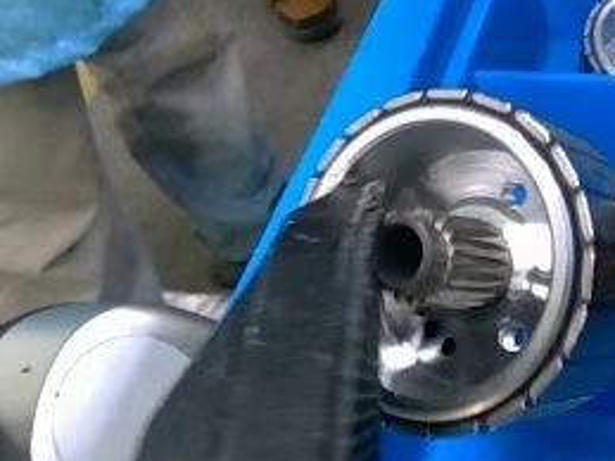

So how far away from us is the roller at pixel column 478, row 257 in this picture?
Approximately 3.7 in.
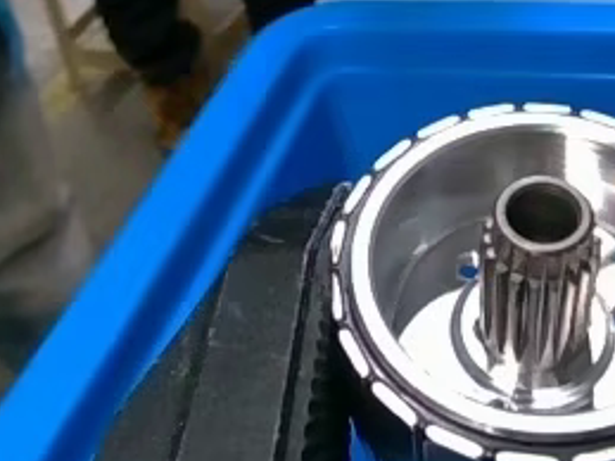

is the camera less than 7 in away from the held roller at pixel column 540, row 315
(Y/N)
Y.
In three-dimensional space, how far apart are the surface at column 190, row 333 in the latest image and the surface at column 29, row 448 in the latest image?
Approximately 3.4 in.
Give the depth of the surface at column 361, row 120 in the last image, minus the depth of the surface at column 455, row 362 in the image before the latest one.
5.1 in.
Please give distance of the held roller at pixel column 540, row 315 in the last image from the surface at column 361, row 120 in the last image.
Approximately 6.1 in.
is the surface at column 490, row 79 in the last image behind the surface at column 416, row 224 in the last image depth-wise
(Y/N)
Y.
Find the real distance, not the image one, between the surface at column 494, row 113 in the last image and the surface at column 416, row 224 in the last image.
Approximately 0.5 in.
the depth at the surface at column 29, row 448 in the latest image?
Approximately 5.9 in.
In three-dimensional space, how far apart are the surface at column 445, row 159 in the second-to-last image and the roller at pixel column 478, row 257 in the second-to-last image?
Approximately 0.5 in.
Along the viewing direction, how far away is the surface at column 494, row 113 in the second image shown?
Approximately 3.4 in.
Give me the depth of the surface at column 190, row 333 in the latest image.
Approximately 2.9 in.
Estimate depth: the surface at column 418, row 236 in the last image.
Approximately 3.4 in.
